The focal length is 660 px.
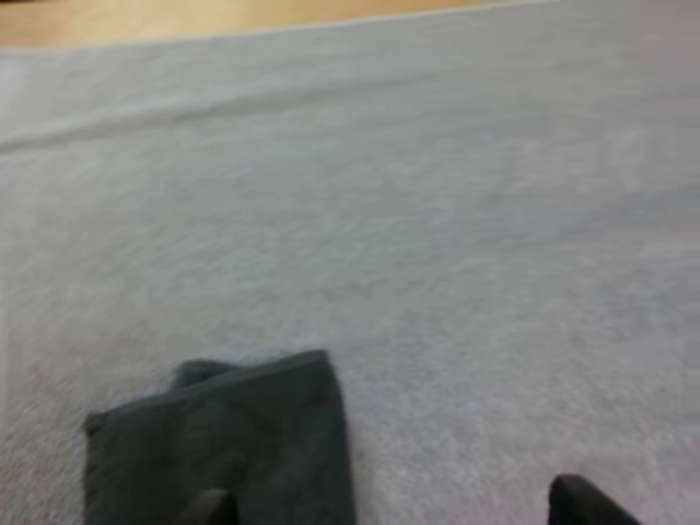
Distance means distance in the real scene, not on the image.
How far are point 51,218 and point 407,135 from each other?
24.1 cm

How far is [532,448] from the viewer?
1.315 feet

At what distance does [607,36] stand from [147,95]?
1.133 ft

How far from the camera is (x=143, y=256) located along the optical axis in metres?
0.422

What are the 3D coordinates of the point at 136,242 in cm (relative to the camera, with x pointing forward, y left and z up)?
(42.4, 14.4, 2.0)

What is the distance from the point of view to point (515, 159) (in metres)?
0.471

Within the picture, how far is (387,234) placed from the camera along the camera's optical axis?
1.450 ft

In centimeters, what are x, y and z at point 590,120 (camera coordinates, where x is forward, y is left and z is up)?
(48.7, -16.4, 11.2)

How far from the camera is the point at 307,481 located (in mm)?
359

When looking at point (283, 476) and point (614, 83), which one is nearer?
point (283, 476)

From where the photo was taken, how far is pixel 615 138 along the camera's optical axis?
1.586ft

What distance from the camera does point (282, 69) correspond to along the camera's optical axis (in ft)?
1.576

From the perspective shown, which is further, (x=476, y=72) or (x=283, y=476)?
(x=476, y=72)

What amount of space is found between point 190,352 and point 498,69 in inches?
11.81

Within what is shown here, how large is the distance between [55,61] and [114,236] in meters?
0.141

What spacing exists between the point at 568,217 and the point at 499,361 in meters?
0.116

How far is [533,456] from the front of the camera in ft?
1.310

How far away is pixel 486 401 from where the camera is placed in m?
0.408

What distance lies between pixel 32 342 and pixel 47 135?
0.465 ft

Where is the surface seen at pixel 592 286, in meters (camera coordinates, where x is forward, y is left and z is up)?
(0.442, -0.151, -0.008)
